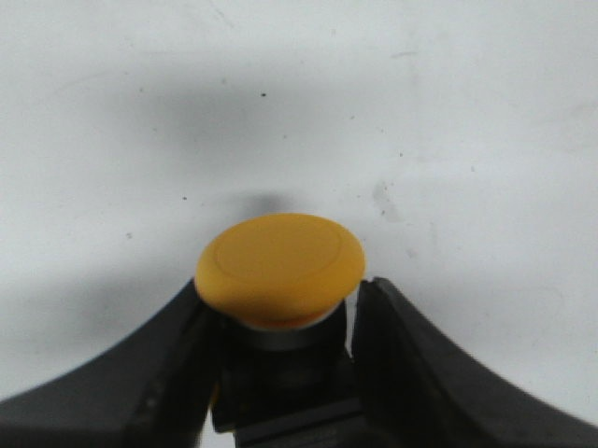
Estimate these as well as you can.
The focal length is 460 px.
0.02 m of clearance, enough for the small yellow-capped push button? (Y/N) N
